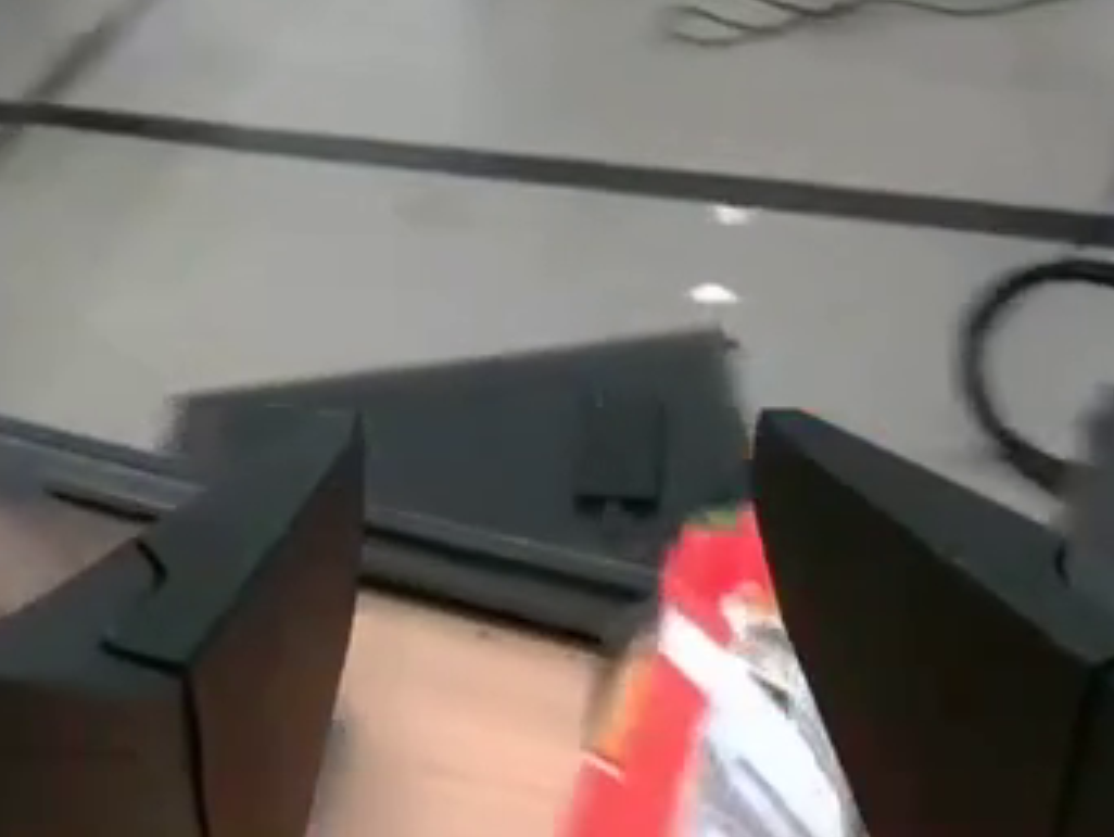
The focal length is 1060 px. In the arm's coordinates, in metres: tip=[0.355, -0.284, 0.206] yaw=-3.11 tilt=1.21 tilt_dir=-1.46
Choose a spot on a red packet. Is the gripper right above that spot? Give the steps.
Red packet: at (711, 705)
Spot straight below the gripper: (623, 739)
Error right in the picture ≈ 0.013 m
Error up in the picture ≈ 0.004 m
Picture right, in the arm's axes = (cos(yaw), sin(yaw)) = (cos(-3.11), sin(-3.11)) = (-1.000, -0.032)
Picture up, in the arm's axes = (-sin(yaw), cos(yaw)) = (0.032, -1.000)
Move = error right × picture right + error up × picture up = 0.013 × (-1.000, -0.032) + 0.004 × (0.032, -1.000) = (-0.013, -0.004) m
New position = tip + move = (0.355, -0.284) + (-0.013, -0.004) = (0.342, -0.288) m
Length of the move = √((-0.013)² + (-0.004)²) = 0.014 m
Lined up (within 0.02 m)? 0.014 < 0.02, so yes
